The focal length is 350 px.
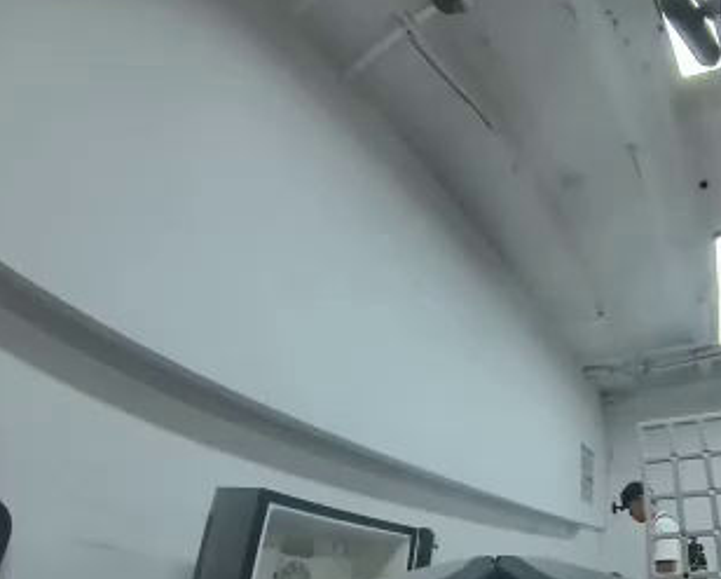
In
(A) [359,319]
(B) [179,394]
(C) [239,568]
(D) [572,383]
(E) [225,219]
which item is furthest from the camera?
(D) [572,383]

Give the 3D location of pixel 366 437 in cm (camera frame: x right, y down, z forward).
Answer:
(0.0, 50.5, 118.6)

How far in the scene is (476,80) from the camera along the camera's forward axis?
1.806 m

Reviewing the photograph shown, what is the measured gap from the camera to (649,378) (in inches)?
105.90

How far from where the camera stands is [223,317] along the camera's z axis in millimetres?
1059

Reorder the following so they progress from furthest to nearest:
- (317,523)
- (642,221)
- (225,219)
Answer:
(642,221) → (225,219) → (317,523)

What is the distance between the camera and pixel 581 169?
6.242ft

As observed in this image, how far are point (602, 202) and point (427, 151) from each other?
1163 millimetres

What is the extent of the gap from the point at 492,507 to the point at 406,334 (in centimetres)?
112.1

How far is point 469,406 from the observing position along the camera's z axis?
159.1cm

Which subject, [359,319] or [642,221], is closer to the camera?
[359,319]

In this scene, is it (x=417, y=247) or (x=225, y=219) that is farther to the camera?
(x=417, y=247)

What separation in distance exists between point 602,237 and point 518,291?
28.58 inches

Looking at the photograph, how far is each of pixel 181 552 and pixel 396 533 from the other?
2.049 ft

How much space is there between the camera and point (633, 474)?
2363 mm

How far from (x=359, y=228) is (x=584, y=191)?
1489mm

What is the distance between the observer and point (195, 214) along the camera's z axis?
1.119 metres

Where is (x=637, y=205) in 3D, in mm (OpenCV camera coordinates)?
(1714, -666, 1866)

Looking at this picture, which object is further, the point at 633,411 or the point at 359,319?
the point at 633,411

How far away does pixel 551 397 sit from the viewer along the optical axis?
2207 mm

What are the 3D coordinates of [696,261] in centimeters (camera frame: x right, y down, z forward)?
(238.0, -37.6, 187.1)

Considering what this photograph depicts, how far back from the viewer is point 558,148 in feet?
6.195

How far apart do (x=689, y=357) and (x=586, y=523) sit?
1.905 m
